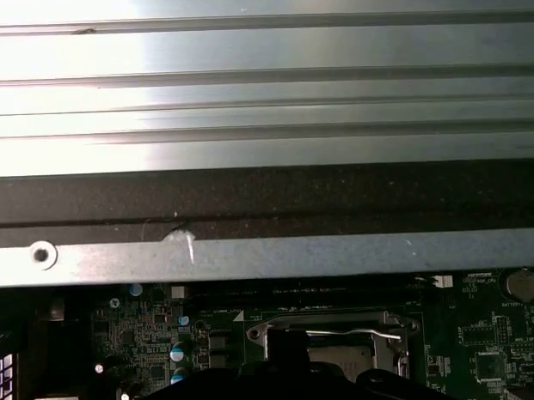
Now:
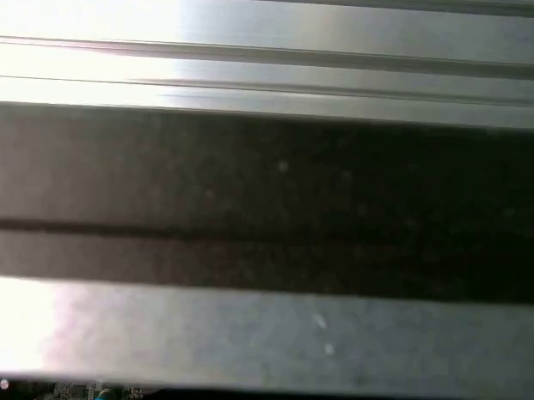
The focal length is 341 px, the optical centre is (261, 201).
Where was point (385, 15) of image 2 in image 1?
[380, 31]
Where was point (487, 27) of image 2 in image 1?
[466, 35]
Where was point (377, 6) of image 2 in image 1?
[372, 25]
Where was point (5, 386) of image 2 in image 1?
[99, 371]
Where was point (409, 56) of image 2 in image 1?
[403, 65]
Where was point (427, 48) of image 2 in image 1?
[418, 57]
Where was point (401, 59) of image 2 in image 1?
[396, 68]
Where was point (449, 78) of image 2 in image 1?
[439, 81]
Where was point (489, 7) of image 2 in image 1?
[467, 18]
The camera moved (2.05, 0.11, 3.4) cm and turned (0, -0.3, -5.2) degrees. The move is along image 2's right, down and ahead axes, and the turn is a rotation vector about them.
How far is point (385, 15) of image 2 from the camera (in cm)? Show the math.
In image 1: (380, 31)
Lens distortion: small
With the camera's turn undone = (380, 31) rotated by (0, 0.3, 5.2) degrees = (397, 42)
Shift in y = 42 - 15 = 27 px
Pixels from centre = 42 - 201 = -159 px
Depth = (focal length × move down - pixels from centre × move ahead) / shift = (341 × 0.11 - (-159) × 3.4) / 27 = (37.51 - (-540.6)) / 27 = 578.11 / 27 = 21.4 cm
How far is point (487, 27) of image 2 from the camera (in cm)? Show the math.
In image 1: (466, 35)
Lens distortion: small
With the camera's turn undone = (466, 35) rotated by (0, 0.3, 5.2) degrees = (483, 54)
Shift in y = 54 - 27 = 27 px
Pixels from centre = 54 - 201 = -147 px
Depth = (focal length × move down - pixels from centre × move ahead) / shift = (341 × 0.11 - (-147) × 3.4) / 27 = (37.51 - (-499.8)) / 27 = 537.31 / 27 = 19.9 cm
